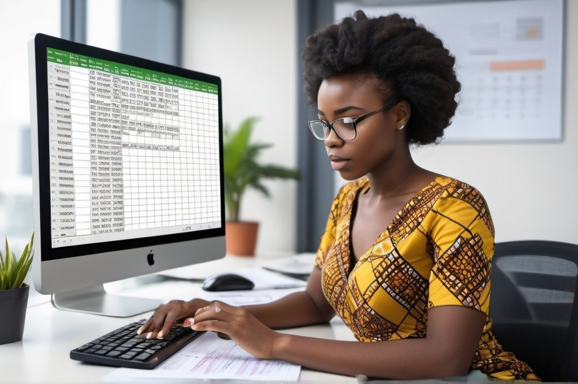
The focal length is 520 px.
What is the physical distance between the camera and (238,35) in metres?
2.73

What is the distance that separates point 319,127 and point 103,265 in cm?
52

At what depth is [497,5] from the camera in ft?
8.14

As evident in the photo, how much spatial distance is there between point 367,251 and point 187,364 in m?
0.40

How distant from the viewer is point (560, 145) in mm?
2443

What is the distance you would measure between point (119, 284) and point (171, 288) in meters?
0.16

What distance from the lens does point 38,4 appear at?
187cm

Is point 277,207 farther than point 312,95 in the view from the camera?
Yes

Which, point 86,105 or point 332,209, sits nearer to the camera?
point 86,105

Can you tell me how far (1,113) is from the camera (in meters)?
1.71

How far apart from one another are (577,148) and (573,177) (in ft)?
0.45

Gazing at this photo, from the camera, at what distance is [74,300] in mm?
1214

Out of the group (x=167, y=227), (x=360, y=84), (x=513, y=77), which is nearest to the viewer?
(x=360, y=84)

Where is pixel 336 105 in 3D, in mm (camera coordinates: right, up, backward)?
(91, 167, -1005)

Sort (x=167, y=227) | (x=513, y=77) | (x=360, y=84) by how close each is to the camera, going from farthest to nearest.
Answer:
(x=513, y=77) > (x=167, y=227) > (x=360, y=84)

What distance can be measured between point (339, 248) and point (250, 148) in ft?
4.81

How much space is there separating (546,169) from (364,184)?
1618 mm

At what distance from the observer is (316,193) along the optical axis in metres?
2.71

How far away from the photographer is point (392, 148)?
1.04 metres

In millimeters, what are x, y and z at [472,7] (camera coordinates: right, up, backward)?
(878, 884, -2504)

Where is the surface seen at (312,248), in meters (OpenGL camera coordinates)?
(0.12, -0.29, -2.70)

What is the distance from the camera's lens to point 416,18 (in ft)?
8.39

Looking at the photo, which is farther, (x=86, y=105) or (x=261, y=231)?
(x=261, y=231)
